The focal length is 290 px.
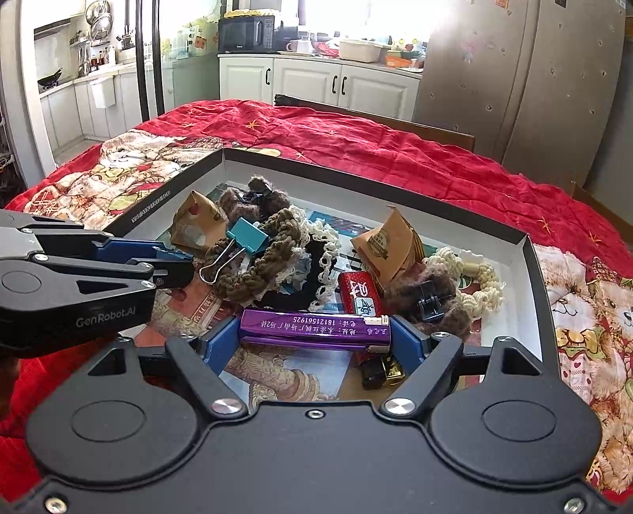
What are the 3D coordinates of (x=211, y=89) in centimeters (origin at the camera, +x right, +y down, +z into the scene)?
(-77.1, -119.5, 189.4)

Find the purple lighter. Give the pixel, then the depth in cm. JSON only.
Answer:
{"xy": [315, 330], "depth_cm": 13.2}

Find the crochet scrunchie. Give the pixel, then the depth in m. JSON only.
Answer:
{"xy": [273, 253], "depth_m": 0.169}

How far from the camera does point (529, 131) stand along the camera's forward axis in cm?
93.9

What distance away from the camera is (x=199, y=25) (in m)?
1.49

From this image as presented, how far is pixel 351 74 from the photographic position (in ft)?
4.76

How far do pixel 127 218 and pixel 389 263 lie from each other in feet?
0.66

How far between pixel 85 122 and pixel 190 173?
3.52 m

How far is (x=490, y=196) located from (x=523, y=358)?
13.40 inches

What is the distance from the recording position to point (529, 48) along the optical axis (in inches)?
28.76

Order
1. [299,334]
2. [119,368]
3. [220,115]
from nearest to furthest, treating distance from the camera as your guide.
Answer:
[119,368] → [299,334] → [220,115]

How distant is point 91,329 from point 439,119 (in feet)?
4.39

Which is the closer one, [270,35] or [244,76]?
[270,35]

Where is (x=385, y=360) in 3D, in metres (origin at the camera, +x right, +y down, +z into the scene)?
(0.038, 0.060, 0.146)

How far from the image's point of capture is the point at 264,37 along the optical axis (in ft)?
4.85

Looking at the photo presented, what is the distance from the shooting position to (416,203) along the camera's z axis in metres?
0.25

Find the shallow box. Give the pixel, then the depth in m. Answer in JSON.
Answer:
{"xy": [530, 253], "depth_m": 0.202}

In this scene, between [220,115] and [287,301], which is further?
[220,115]

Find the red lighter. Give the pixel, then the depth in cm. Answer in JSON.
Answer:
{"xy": [360, 295], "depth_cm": 18.4}

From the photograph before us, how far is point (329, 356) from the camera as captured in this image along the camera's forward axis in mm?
162

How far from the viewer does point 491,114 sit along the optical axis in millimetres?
984
